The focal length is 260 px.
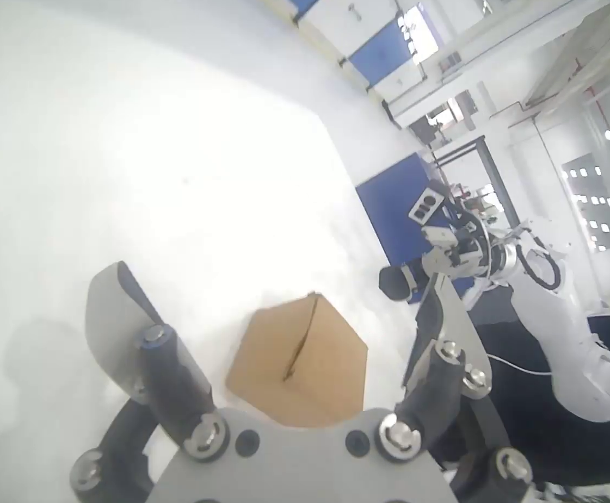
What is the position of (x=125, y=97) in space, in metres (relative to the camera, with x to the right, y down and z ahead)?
(-0.171, -0.147, 0.244)

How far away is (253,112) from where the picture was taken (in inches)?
16.49

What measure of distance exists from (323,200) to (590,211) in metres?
7.63

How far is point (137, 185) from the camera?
8.75 inches

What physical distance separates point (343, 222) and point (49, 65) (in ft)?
1.47

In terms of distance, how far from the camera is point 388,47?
4.12 metres

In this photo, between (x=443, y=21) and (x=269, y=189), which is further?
(x=443, y=21)

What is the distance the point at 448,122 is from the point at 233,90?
23.822 ft

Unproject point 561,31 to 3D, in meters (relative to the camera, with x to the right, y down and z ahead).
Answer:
(4.171, -3.604, 3.779)

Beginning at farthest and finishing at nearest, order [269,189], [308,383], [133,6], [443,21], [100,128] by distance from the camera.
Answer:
[443,21] > [133,6] > [269,189] > [100,128] > [308,383]

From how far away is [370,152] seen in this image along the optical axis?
3.68 meters

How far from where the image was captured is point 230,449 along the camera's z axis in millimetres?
55

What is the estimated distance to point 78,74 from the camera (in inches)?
8.39

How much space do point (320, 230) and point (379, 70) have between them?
17.381 ft

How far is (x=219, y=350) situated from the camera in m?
0.22

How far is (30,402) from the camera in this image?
0.12 metres

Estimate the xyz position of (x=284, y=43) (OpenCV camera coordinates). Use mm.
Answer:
(-215, -2206, 2758)

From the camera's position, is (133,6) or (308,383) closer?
(308,383)

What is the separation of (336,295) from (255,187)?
0.20m

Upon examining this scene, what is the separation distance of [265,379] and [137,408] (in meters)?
0.11

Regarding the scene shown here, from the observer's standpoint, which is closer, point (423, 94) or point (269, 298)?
point (269, 298)

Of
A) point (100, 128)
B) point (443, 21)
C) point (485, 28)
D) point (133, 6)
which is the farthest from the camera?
point (443, 21)

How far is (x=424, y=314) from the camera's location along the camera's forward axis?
0.11 metres
